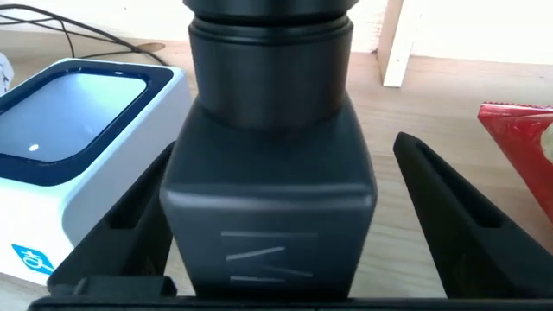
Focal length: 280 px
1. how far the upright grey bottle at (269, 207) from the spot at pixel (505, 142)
167 mm
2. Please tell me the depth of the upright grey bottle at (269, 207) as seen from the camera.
49 mm
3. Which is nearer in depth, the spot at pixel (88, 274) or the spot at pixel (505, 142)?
The spot at pixel (88, 274)
